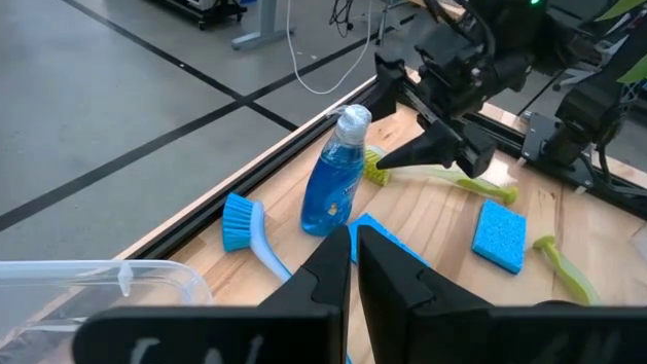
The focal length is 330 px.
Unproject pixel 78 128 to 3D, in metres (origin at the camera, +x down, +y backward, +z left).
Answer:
(-0.270, -1.658, 1.227)

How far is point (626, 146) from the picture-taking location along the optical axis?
2723 millimetres

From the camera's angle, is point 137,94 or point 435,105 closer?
point 435,105

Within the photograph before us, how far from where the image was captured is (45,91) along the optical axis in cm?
180.5

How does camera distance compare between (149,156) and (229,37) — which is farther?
(229,37)

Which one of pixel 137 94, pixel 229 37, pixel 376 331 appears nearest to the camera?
pixel 376 331

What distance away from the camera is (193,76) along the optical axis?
221.2 cm

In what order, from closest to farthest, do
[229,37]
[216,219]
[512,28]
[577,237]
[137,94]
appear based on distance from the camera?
[512,28]
[216,219]
[577,237]
[137,94]
[229,37]

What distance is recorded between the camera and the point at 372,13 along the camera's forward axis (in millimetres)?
3547

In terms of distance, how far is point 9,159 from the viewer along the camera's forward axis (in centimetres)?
143.5

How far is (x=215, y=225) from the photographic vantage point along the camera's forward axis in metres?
0.390

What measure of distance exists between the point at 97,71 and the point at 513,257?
2.422 m

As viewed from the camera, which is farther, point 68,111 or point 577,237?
point 68,111

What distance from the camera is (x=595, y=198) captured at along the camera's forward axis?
581 mm

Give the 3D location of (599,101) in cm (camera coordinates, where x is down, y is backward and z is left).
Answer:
(-12.4, -50.4, -42.2)

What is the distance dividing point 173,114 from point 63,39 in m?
1.098

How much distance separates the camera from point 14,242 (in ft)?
3.883

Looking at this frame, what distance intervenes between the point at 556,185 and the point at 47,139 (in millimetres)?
1985

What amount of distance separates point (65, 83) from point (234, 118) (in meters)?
0.963

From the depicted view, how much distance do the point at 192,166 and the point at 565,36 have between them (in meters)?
1.566

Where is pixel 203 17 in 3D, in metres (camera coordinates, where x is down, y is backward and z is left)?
(-1.323, -2.683, 0.971)

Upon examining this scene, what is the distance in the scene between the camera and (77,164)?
1491 mm

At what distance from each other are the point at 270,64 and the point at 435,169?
227.2 cm
